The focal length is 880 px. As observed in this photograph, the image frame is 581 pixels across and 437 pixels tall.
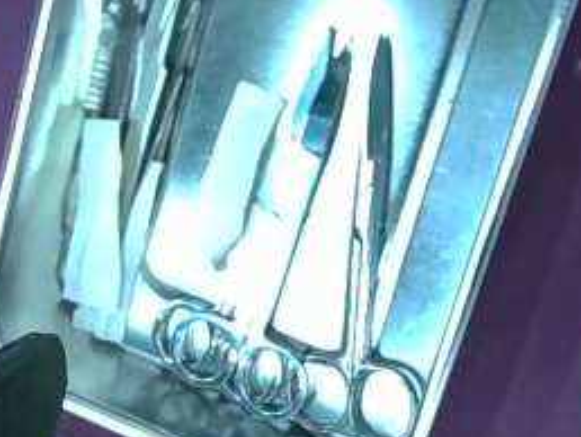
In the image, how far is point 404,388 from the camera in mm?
296

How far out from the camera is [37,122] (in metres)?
0.297

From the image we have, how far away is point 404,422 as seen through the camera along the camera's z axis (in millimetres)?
297

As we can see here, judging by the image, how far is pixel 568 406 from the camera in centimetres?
27.6

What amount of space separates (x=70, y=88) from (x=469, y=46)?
0.137 m

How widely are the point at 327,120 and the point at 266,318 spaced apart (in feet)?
0.240

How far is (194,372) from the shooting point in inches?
12.70

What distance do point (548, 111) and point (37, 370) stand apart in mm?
185

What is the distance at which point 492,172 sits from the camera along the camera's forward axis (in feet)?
0.916

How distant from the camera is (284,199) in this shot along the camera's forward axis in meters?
0.304

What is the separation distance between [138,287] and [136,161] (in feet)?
0.155

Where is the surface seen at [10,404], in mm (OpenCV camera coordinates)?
(-41, 27, 131)

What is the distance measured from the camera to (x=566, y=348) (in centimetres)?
27.5

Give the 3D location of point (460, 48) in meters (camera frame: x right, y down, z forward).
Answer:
(0.055, -0.054, 0.279)

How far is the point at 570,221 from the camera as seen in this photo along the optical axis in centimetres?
27.1

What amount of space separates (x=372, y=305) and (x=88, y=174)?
0.368ft

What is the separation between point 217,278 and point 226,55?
0.078 metres

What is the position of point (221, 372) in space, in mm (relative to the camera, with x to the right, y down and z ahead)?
(-24, 56, 318)

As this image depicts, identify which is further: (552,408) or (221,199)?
(221,199)
